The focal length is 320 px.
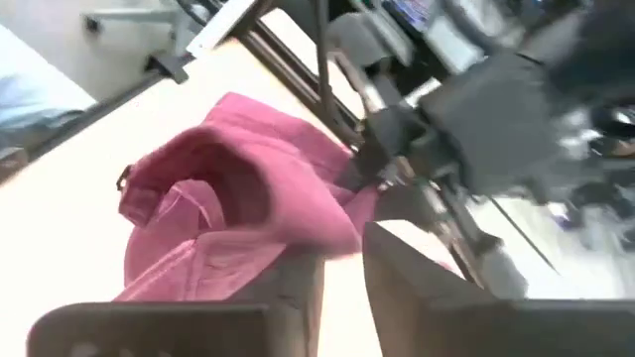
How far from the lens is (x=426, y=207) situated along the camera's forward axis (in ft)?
0.588

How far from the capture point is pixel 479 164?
6.96 inches

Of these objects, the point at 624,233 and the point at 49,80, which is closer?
the point at 49,80

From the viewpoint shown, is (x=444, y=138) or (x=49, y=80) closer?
(x=444, y=138)

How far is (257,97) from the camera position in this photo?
0.572 meters

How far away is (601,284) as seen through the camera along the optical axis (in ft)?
11.440

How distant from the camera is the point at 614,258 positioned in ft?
12.567

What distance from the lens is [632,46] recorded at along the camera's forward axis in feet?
0.478

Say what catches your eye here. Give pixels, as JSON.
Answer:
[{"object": "maroon hat", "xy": [238, 214]}]

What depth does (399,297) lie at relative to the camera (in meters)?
0.074

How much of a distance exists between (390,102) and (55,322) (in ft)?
0.603

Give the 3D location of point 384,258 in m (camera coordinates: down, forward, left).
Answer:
(0.020, 0.082, -0.018)

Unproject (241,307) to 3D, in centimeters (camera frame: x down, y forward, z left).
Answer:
(1.4, 3.5, 0.8)

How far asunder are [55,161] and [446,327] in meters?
0.430

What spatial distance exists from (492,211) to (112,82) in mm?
2888

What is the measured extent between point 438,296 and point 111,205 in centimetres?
39.8

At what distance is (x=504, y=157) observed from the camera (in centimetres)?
17.7
